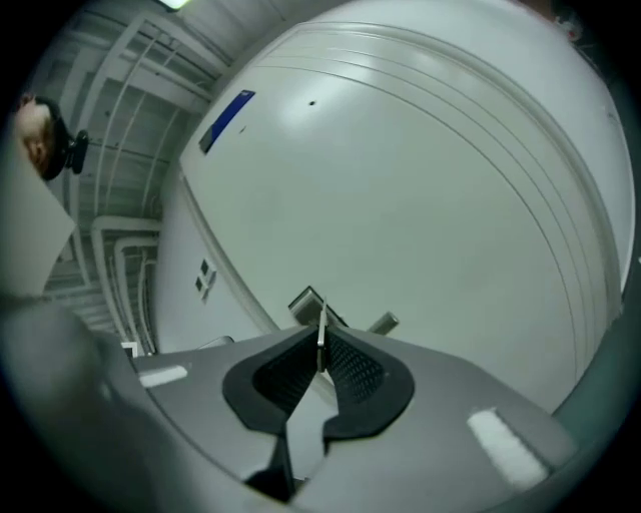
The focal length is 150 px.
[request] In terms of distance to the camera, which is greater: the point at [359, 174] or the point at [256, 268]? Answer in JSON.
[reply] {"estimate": "point at [256, 268]"}
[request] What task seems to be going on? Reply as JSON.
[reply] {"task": "using the gripper near small metal parts at the edge of a pale panel"}
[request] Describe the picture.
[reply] A fisheye view shows a grey gripper with black fingers in front of a large, pale, smooth panel, with white pipes overhead and a person partly visible at the left.
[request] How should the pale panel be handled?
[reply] Touch it gently and avoid scraping its smooth surface with the gripper.
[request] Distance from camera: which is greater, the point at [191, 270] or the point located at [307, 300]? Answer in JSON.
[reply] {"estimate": "point at [191, 270]"}
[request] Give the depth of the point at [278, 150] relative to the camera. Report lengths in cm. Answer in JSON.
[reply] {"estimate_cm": 30.6}
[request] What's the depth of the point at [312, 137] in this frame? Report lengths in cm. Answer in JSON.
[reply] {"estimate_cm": 28.2}
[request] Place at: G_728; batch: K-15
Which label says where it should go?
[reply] It should go to G_728.
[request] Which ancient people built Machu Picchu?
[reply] The Inca built Machu Picchu in the 15th century.
